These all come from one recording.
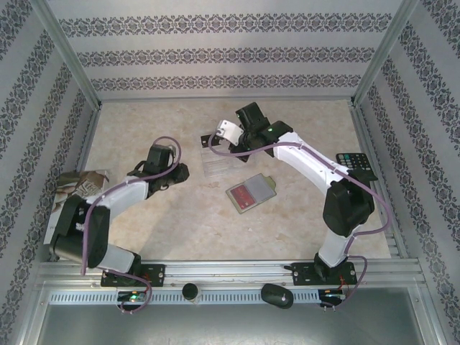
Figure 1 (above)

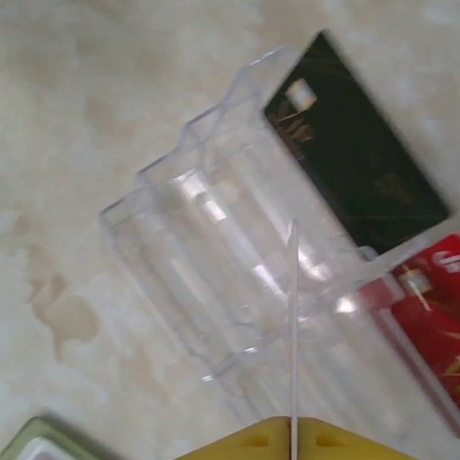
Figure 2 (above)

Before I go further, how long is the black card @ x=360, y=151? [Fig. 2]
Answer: 85 mm.
